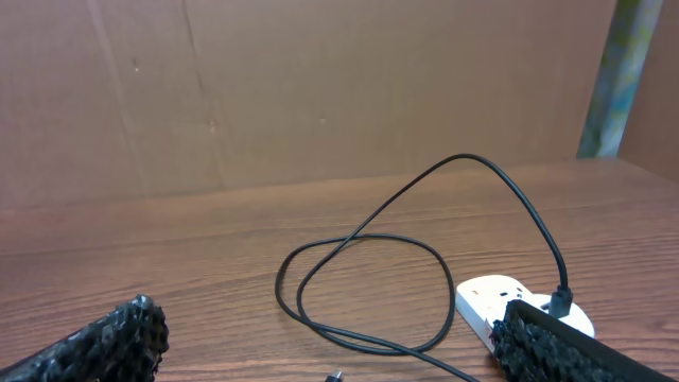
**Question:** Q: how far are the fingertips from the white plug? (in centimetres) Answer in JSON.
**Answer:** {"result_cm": 26.7}

